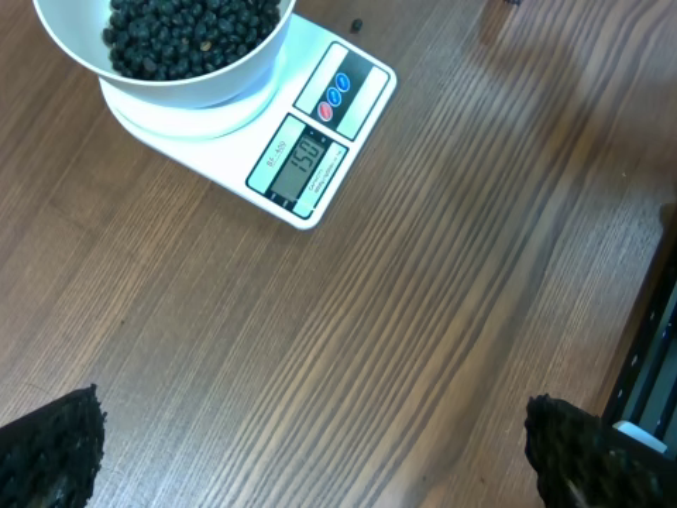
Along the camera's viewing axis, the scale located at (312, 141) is 353 mm out.
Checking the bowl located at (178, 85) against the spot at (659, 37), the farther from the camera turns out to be the spot at (659, 37).
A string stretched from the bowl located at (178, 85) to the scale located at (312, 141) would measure 115 mm.
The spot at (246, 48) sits 313 mm from the camera.
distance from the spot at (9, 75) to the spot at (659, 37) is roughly 561 mm
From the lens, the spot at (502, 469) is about 340 mm away.
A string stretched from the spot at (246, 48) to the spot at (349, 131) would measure 97 mm.
